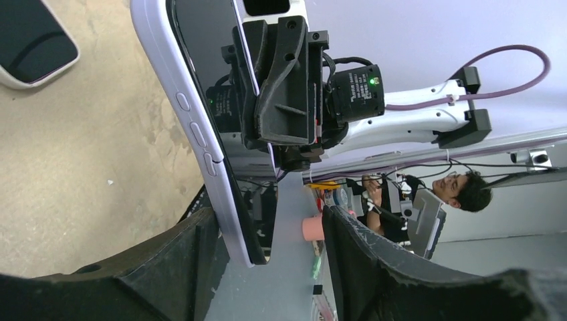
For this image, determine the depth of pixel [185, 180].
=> 0.39 meters
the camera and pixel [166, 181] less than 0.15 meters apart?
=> no
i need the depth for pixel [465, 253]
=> 3.15 meters
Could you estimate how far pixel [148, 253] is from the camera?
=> 0.08 meters
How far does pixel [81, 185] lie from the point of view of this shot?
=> 0.26 meters
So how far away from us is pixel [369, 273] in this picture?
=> 0.08 meters
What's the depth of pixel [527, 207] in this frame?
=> 2.89 meters
